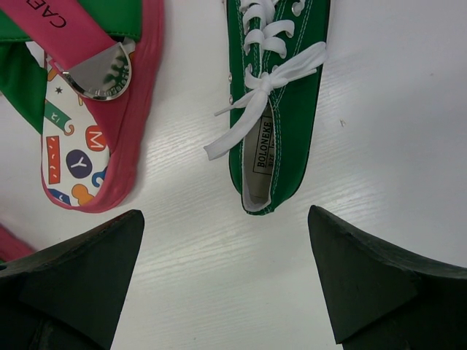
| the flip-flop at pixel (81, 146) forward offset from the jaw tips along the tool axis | 104 millimetres. |
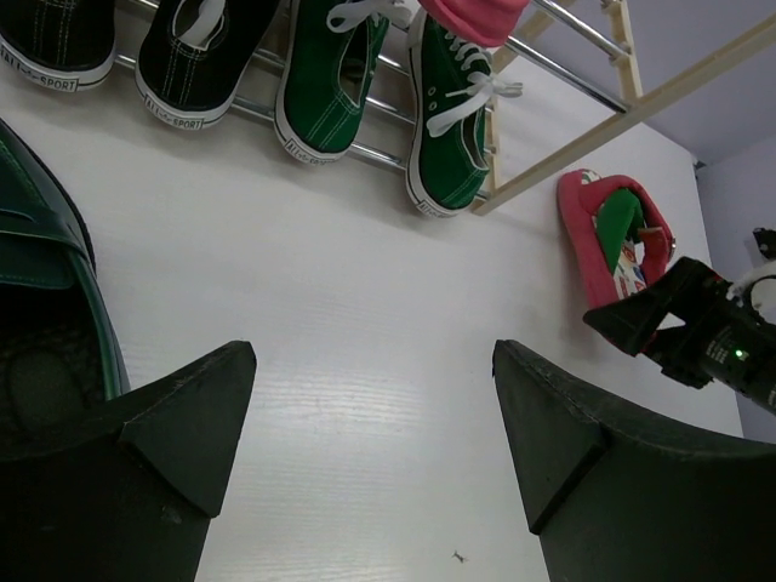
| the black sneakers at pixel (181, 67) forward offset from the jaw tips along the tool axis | 211 millimetres. |
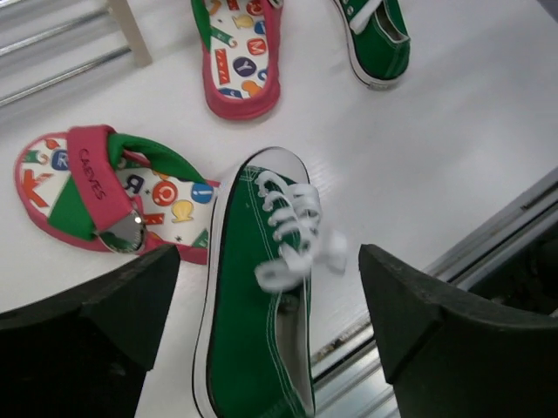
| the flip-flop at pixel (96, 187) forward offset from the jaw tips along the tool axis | 120 millimetres. |
